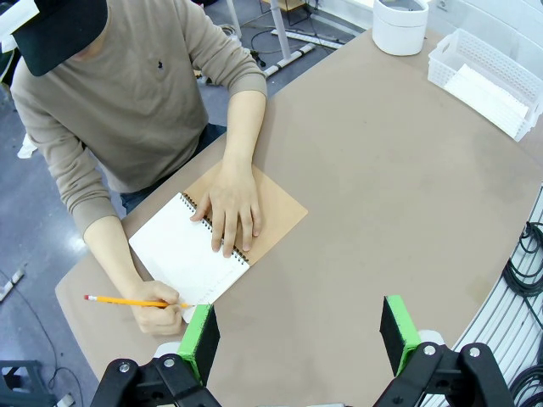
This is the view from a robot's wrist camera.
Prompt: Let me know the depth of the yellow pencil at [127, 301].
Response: 42 centimeters

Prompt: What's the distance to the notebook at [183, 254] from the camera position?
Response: 53 centimeters

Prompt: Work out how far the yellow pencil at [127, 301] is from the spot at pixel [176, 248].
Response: 14 centimeters

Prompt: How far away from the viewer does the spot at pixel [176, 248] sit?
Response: 53 centimeters

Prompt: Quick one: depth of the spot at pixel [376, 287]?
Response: 46 centimeters

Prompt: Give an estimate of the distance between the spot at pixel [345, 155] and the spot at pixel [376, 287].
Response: 25 centimeters

